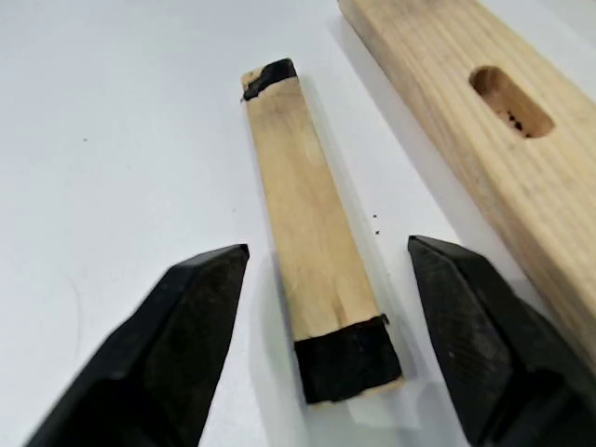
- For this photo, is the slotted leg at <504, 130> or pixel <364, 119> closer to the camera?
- the slotted leg at <504, 130>
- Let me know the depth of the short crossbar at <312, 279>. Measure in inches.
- 3.9 inches
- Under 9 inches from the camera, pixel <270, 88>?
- yes
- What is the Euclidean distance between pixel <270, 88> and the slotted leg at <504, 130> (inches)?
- 4.0 inches
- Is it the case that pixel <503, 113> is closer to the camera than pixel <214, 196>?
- yes
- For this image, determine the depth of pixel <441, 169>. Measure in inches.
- 4.6 inches
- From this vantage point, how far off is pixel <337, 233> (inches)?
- 4.0 inches
